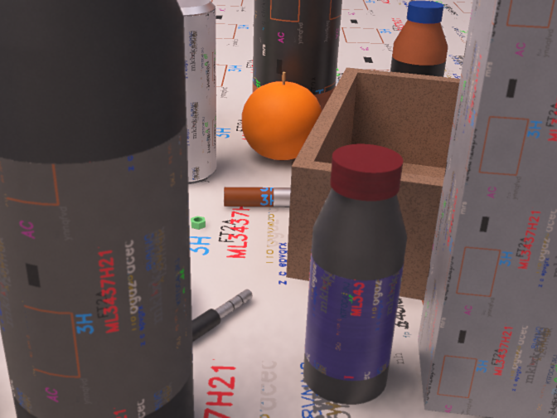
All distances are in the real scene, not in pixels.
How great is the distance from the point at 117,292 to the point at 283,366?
0.143m

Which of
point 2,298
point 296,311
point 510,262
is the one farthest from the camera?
point 296,311

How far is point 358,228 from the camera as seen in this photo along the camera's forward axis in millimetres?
299

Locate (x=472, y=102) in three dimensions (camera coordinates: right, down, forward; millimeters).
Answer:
(76, -42, 282)

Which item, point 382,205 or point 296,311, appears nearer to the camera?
point 382,205

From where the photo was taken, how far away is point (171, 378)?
0.278 metres

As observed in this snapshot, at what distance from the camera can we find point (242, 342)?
378 millimetres

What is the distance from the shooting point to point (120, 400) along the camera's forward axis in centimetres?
26.4

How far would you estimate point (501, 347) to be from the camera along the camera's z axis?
1.039 feet

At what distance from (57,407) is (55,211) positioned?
85 millimetres

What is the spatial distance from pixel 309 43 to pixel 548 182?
350 mm

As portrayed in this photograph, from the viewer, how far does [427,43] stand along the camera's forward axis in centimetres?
60.4

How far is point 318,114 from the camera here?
567 mm

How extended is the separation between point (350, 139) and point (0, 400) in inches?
13.54

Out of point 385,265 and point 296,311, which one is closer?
point 385,265

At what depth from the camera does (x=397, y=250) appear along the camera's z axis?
0.307 meters

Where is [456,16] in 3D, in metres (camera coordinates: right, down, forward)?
(0.270, -0.293, 1.084)
